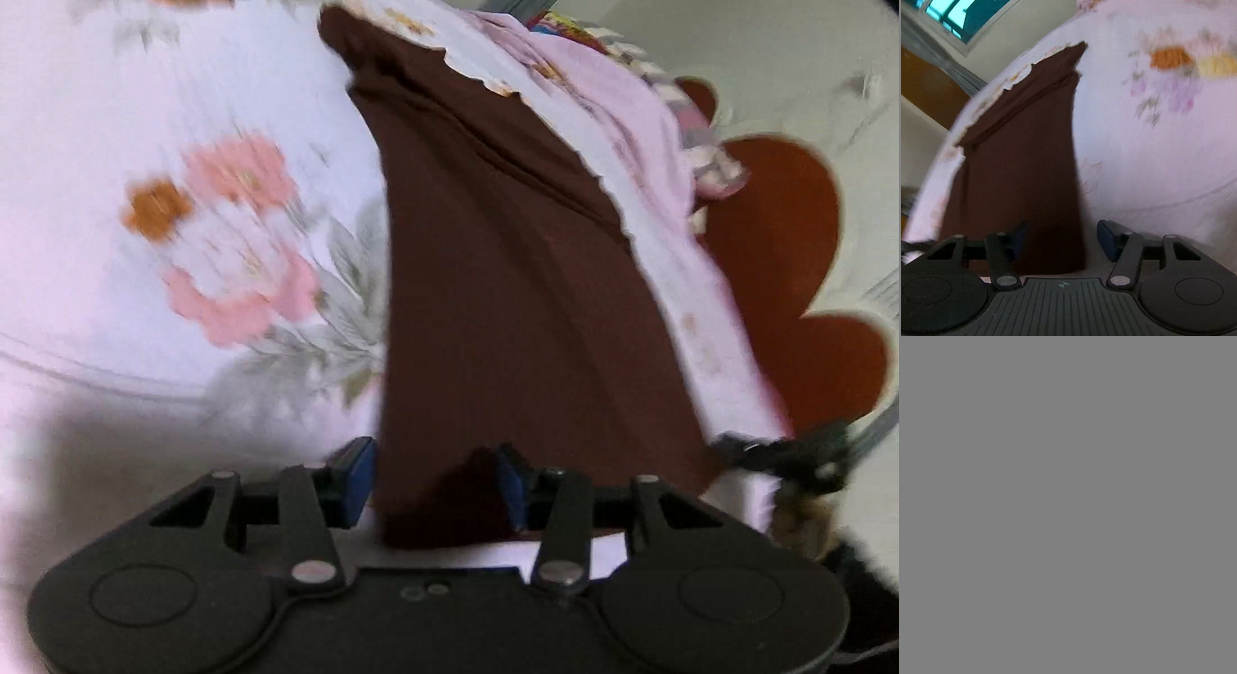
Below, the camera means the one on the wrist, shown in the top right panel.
<question>From the camera, how far is the brown door at (922, 80)? (in mm) Format: JSON</question>
<answer>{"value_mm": 1730}</answer>
<question>From where this photo was taken, how far away is the spot at pixel (1040, 180)? (in mm) Format: JSON</question>
<answer>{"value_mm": 203}</answer>
<question>Taking depth into account, what's the distance between the brown door at (922, 80) and the spot at pixel (1040, 180)? (in mm) Format: JSON</question>
<answer>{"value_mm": 2676}</answer>
<question>Check if the spot at pixel (1029, 43) is closer to camera than the spot at pixel (1072, 78). Format: JSON</question>
<answer>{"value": false}</answer>
<question>Compared with the spot at pixel (1114, 244), is the spot at pixel (1028, 170) closer to the camera? Format: JSON</question>
<answer>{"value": false}</answer>
